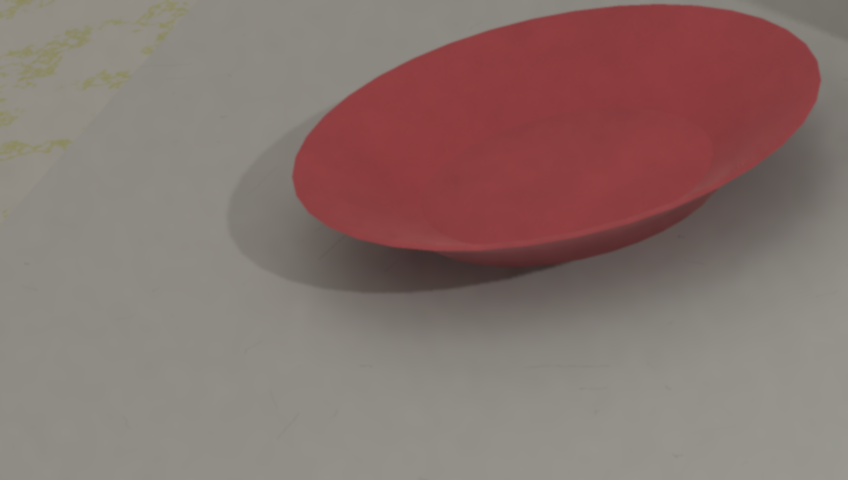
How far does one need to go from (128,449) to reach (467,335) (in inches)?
3.54

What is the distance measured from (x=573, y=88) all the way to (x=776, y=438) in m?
0.20

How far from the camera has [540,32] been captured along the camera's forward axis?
2.908ft

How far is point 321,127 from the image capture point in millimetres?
855

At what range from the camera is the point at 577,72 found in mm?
877

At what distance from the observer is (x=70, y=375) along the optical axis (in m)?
0.80

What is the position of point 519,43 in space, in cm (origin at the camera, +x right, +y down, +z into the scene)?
(2.8, -5.7, 88.5)

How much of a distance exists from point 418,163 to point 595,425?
0.16m

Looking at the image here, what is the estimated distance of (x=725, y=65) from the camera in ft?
2.79

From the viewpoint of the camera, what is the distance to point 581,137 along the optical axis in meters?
0.85

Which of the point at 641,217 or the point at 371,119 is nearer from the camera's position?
the point at 641,217

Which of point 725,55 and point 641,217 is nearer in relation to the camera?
point 641,217

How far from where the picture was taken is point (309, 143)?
84.7cm

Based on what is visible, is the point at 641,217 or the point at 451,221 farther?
the point at 451,221

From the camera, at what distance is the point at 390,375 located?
76.3cm

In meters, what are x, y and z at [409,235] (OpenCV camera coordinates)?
(-0.004, -0.001, 0.806)

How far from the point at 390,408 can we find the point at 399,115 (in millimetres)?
142

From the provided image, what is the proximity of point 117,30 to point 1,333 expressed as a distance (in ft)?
8.10

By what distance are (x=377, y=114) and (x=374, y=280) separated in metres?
0.07

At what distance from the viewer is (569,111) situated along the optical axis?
87.0 centimetres

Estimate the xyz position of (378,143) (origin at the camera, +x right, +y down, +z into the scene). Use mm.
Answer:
(-13, -27, 857)
